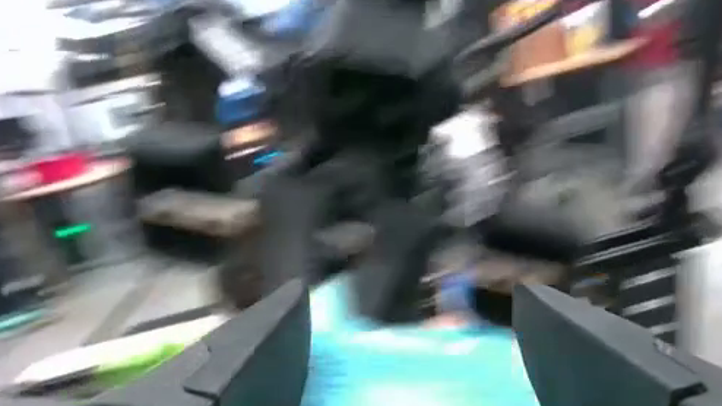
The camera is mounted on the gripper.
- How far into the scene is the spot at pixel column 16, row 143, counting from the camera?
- The camera is 180.2 in from the spot at pixel column 16, row 143.
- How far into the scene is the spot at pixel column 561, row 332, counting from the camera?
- The camera is 3.3 in from the spot at pixel column 561, row 332.
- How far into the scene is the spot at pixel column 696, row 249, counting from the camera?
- The camera is 26.0 in from the spot at pixel column 696, row 249.
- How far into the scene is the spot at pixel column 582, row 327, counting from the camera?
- The camera is 3.1 in from the spot at pixel column 582, row 327.
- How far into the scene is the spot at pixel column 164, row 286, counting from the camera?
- The camera is 143.3 in from the spot at pixel column 164, row 286.
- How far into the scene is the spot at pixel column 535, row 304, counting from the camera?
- The camera is 3.8 in from the spot at pixel column 535, row 304.
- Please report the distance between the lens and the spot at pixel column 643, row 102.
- It's roughly 111.0 in from the lens.
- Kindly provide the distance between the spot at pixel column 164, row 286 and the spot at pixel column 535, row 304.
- roughly 154.1 in
